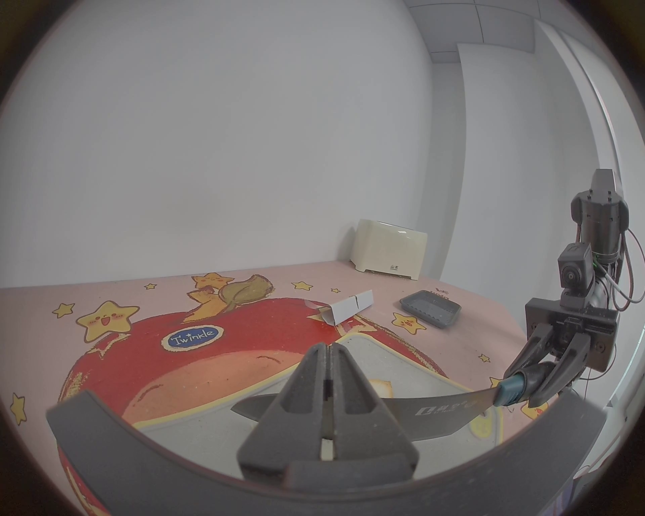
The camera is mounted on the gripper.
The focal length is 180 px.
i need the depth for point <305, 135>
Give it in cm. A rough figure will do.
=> around 34 cm
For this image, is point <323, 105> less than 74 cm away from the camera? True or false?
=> true
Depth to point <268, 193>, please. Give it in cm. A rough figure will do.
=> around 32 cm
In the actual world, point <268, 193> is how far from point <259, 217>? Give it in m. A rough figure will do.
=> around 0.05 m
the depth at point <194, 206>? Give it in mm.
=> around 225 mm
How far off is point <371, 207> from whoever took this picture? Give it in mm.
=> around 641 mm
